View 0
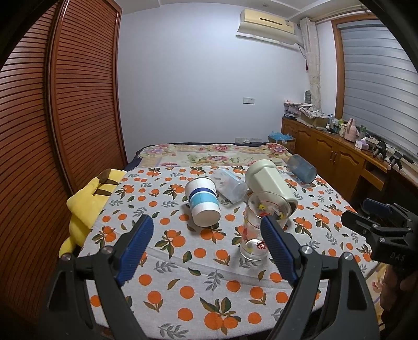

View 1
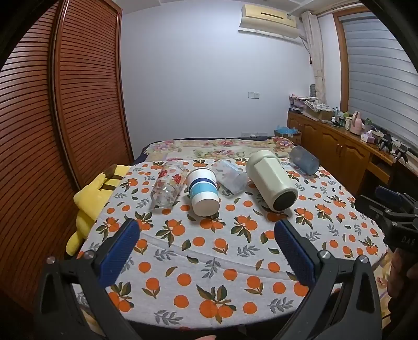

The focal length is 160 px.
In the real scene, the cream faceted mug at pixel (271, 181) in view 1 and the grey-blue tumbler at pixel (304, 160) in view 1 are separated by 0.2 m, point to point.
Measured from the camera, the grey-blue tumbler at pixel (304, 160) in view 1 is 0.4 m away.
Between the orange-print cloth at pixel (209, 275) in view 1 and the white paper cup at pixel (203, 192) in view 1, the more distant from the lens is the white paper cup.
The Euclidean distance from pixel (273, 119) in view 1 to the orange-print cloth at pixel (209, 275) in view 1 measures 2.5 m.
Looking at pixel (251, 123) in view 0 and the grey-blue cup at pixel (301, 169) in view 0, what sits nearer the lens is the grey-blue cup at pixel (301, 169) in view 0.
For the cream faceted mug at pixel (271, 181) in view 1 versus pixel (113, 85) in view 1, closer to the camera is the cream faceted mug at pixel (271, 181) in view 1.
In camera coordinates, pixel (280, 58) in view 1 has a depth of 1.7 m.
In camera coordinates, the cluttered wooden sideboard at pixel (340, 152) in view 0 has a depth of 1.2 m.
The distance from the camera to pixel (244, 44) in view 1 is 1.6 m.
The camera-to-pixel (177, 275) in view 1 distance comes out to 0.2 m.
